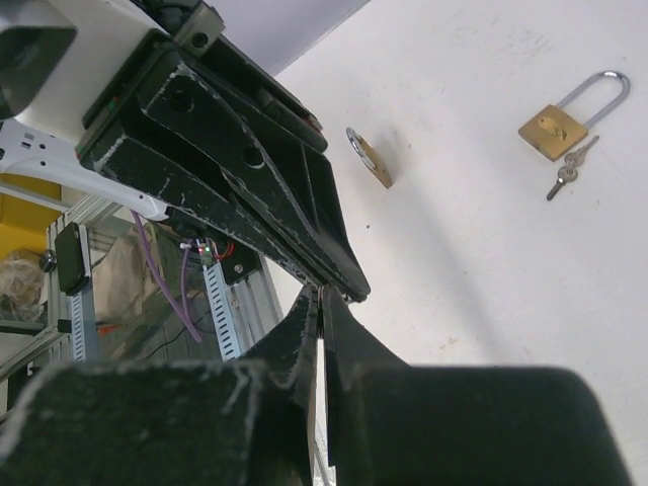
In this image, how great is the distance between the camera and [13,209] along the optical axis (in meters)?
2.259

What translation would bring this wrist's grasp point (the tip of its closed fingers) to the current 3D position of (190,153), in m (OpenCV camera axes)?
(-0.053, -0.055, 0.009)

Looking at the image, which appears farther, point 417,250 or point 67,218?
point 67,218

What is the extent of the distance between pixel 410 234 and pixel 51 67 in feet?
1.420

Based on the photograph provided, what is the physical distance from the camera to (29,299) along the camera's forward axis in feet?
7.577

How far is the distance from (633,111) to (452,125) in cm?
19.5

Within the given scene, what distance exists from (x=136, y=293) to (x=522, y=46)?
0.972 meters

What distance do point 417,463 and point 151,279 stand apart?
1.074m

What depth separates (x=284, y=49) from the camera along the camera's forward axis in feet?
2.532

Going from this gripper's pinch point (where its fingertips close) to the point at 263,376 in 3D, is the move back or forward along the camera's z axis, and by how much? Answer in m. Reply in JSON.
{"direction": "back", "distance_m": 0.114}

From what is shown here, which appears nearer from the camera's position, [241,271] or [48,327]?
[241,271]

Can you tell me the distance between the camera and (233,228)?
0.173 metres

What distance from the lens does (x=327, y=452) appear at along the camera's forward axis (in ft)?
0.214

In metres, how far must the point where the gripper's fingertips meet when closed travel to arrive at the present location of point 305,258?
0.030

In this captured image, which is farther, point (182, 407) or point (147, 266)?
point (147, 266)

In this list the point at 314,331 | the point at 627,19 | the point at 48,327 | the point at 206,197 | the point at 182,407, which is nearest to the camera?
the point at 182,407

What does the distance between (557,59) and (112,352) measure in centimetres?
99.4

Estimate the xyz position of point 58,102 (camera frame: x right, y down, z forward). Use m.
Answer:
(-0.100, -0.053, 0.146)

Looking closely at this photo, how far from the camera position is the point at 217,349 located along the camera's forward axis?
2.117ft

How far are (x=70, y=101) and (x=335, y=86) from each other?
0.549 meters

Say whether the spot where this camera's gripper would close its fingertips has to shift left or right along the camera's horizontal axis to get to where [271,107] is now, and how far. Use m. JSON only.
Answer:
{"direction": "left", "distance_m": 0.023}

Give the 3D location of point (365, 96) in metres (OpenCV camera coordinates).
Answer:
(0.061, -0.231, 0.610)

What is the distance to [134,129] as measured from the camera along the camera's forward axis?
145 millimetres

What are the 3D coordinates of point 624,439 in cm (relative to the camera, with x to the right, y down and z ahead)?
(27.5, 17.9, 36.0)

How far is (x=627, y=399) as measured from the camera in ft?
1.201

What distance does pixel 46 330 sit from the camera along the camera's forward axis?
2.743 feet

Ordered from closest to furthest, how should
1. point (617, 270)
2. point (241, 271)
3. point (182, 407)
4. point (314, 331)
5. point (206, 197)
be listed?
point (182, 407) → point (314, 331) → point (206, 197) → point (617, 270) → point (241, 271)
